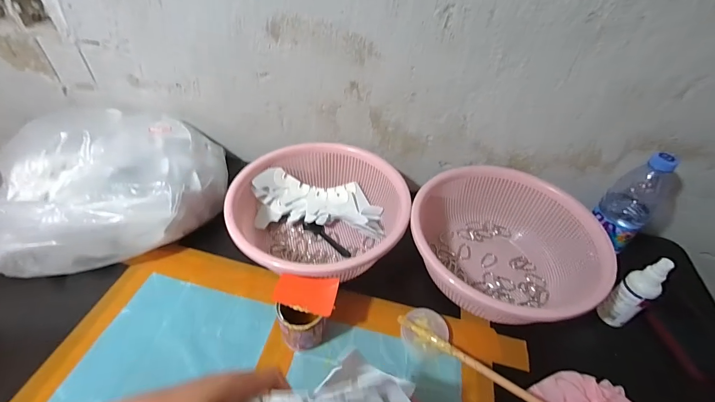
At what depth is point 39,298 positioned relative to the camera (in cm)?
51.8

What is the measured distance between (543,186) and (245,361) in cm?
53.7

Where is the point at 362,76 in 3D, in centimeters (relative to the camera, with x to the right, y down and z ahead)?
(0.9, -20.8, 57.5)

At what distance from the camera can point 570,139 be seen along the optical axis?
567 millimetres

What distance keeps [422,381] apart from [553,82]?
18.30 inches

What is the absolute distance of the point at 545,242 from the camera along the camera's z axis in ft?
1.874

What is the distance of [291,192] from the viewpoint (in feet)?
2.034

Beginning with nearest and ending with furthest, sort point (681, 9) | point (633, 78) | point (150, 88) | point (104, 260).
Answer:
point (681, 9), point (633, 78), point (104, 260), point (150, 88)

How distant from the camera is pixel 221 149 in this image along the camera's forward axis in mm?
712

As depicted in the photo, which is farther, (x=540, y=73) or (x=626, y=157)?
(x=626, y=157)

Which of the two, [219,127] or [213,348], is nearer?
[213,348]

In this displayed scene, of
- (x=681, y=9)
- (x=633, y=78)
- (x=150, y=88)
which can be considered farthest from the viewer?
(x=150, y=88)

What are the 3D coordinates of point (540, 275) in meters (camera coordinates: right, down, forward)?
(0.299, 0.122, 0.560)

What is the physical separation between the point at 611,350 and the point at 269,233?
0.585 m

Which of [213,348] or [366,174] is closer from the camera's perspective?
[213,348]

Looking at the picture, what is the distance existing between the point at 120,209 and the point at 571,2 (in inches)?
26.53

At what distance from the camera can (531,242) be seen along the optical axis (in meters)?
0.592

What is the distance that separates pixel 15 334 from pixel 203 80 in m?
0.489

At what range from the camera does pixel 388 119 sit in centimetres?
61.7

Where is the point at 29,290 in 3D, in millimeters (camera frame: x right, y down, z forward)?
(-496, 135, 520)

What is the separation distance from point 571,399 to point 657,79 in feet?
1.465

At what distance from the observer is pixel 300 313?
0.429 metres

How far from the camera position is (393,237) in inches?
18.98
